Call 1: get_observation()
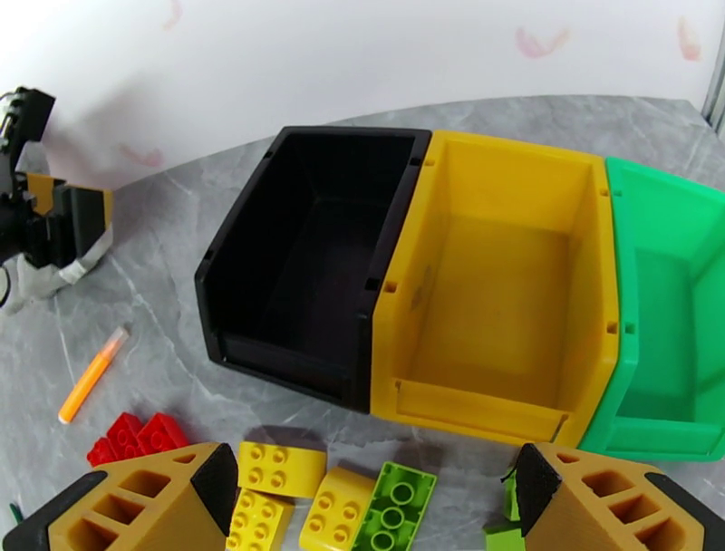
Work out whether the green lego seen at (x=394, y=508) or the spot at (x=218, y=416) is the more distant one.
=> the spot at (x=218, y=416)
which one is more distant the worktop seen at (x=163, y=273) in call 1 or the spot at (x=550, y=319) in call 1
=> the worktop seen at (x=163, y=273) in call 1
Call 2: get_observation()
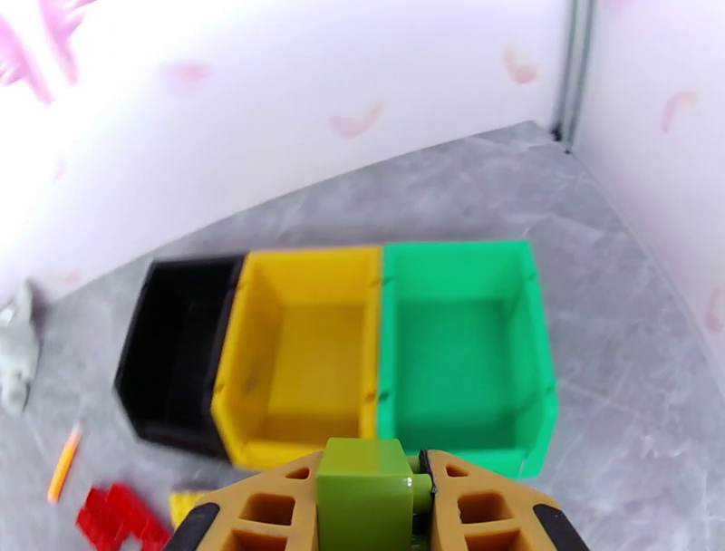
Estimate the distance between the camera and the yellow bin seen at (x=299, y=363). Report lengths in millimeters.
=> 345 mm
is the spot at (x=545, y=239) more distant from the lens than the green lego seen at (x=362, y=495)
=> yes
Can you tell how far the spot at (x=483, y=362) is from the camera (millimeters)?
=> 319 mm
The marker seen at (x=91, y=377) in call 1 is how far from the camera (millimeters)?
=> 282 mm
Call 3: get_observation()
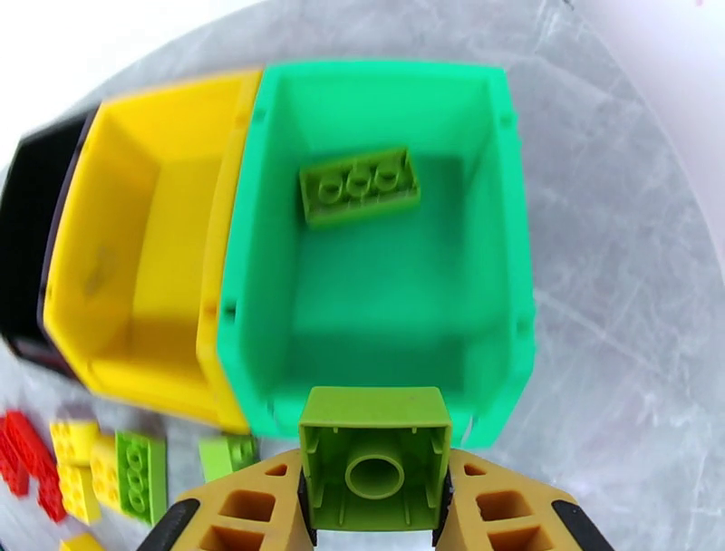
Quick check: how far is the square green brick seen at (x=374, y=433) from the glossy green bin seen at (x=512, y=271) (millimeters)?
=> 85 mm
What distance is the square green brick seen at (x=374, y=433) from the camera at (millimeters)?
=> 81 mm
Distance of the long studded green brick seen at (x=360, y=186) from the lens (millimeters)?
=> 208 mm
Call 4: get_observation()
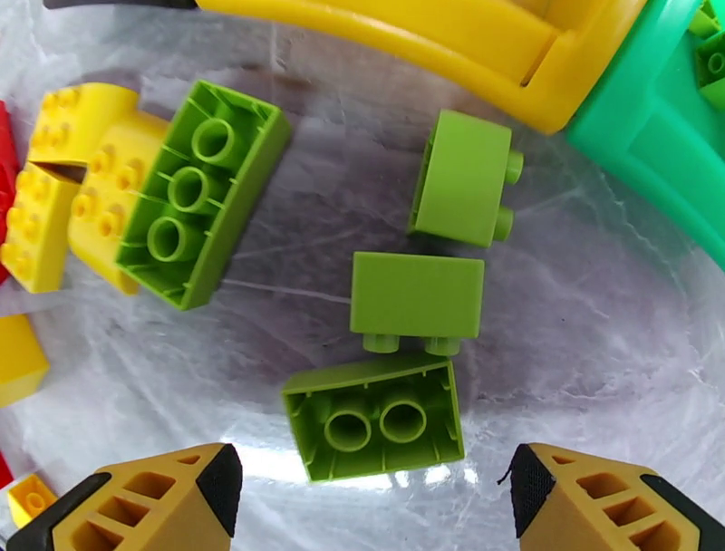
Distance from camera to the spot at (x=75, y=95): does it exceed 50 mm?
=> yes
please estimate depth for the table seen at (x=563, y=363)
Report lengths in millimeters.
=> 121 mm
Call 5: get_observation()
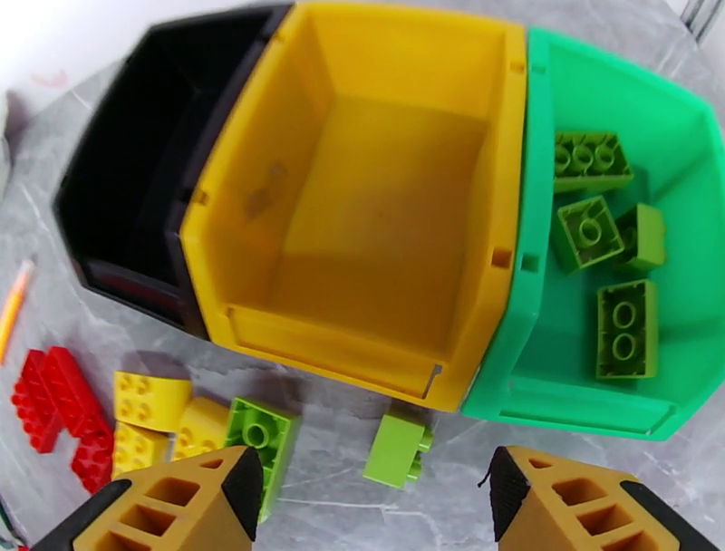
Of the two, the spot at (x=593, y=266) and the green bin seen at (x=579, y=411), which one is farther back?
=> the spot at (x=593, y=266)
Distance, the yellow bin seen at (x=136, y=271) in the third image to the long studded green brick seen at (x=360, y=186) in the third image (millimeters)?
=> 162 mm
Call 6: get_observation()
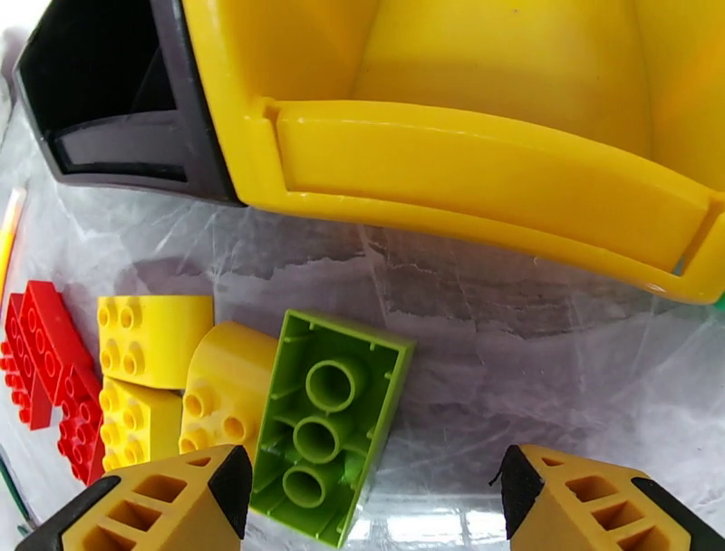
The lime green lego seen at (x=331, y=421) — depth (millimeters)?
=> 92 mm
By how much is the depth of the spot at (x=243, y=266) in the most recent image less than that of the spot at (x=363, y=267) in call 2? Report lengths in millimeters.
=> 194 mm
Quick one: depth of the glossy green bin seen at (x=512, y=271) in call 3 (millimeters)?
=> 137 mm
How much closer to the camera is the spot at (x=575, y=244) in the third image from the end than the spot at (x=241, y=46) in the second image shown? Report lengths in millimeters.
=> 189 mm
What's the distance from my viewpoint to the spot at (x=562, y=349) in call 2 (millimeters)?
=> 314 mm
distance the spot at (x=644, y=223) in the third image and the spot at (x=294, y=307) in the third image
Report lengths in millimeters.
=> 243 mm
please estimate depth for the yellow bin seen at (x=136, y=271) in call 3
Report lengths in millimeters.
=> 225 mm
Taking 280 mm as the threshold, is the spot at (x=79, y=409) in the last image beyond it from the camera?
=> no
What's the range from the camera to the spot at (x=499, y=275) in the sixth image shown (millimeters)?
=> 103 mm
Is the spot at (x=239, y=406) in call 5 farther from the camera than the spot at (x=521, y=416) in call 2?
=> no
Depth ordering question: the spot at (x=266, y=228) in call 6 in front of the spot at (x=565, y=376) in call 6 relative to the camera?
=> no
